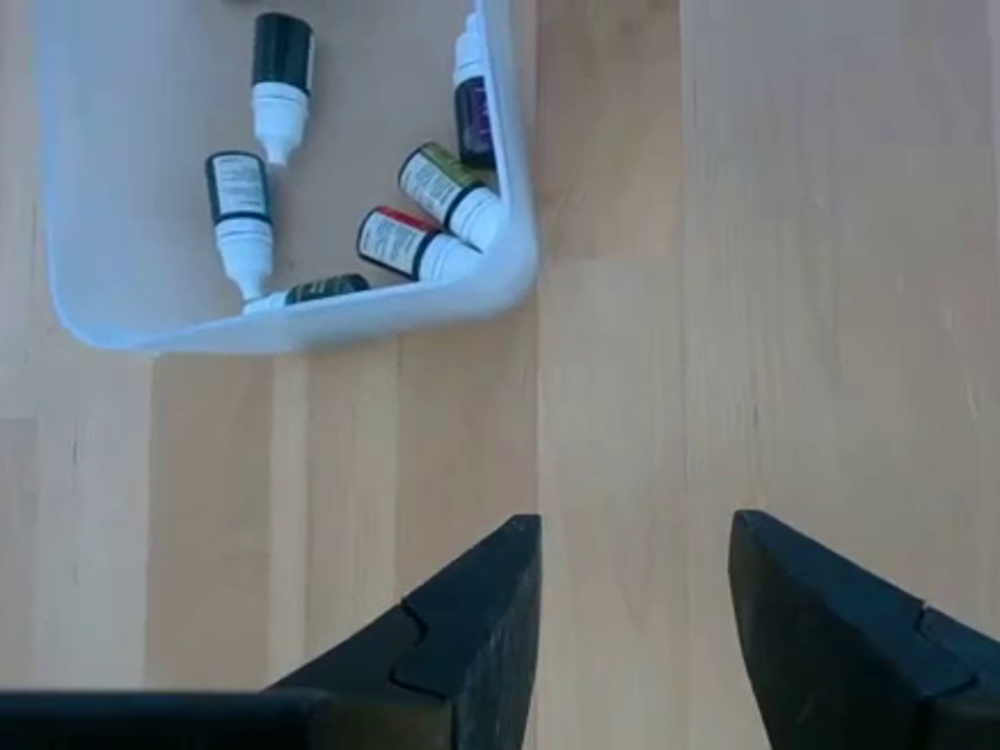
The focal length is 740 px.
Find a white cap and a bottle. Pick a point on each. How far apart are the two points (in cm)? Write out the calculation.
White cap: pixel (282, 104), depth ≈ 24.5 cm
Bottle: pixel (440, 184), depth ≈ 23.0 cm
Gap across the image ≈ 6.4 cm
Depth gap = 24.5 - 23.0 = 1.5 cm
Distance = sqrt(gap across the image^2 + depth gap^2) = sqrt(6.4^2 + 1.5^2) = 6.6 cm
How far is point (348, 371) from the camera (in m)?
0.251
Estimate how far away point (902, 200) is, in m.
0.220
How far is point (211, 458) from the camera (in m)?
0.259
